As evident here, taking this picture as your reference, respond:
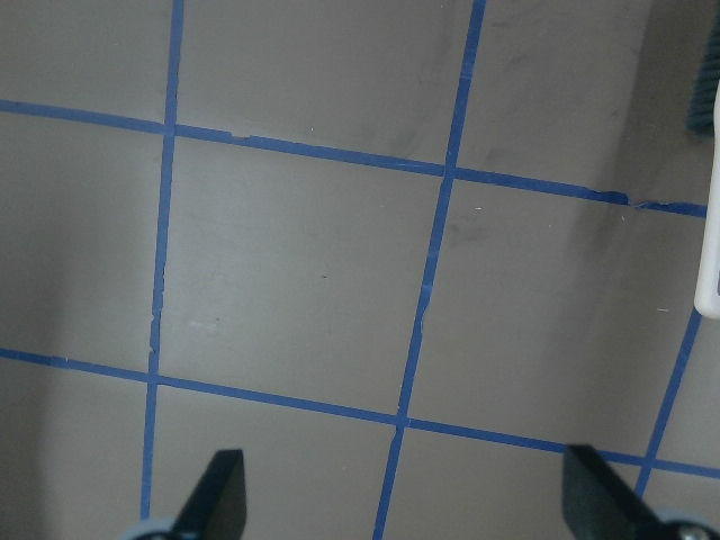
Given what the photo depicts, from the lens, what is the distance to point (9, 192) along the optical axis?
47.7 cm

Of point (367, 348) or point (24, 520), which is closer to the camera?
point (367, 348)

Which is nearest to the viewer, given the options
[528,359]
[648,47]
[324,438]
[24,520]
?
[648,47]

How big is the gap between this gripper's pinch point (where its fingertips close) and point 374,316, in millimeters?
321

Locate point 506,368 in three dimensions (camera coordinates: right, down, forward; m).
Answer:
(0.130, 0.094, 0.483)

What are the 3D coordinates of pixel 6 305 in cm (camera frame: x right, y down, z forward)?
(-35.0, 3.8, 50.3)

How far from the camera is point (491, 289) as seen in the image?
1.532 ft

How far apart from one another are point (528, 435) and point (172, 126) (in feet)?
1.419

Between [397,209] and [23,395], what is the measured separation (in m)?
0.422

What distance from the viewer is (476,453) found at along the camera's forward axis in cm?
50.5

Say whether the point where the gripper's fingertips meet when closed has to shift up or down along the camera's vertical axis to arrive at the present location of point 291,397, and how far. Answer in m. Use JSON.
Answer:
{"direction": "down", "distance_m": 0.067}

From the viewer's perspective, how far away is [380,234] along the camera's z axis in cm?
46.3

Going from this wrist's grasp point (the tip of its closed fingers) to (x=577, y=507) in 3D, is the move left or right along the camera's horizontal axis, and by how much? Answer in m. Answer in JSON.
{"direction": "right", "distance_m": 0.045}

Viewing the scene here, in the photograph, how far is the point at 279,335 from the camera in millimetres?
491

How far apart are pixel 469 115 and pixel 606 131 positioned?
0.373 feet

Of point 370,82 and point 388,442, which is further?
point 388,442

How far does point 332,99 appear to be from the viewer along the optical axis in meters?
0.439

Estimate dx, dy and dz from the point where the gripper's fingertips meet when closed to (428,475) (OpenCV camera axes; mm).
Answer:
(50, 146, 354)

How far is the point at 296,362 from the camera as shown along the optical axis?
49.6cm

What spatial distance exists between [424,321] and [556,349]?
0.123 meters

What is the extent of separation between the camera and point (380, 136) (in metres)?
0.444

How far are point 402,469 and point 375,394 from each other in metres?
0.085

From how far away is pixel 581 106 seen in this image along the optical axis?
42.7cm

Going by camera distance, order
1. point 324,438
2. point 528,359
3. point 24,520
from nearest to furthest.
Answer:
point 528,359 < point 324,438 < point 24,520

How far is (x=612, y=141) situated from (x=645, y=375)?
0.704 ft

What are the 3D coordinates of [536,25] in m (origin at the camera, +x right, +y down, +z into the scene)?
(0.136, -0.193, 0.416)

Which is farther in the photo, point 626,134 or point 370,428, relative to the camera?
point 370,428
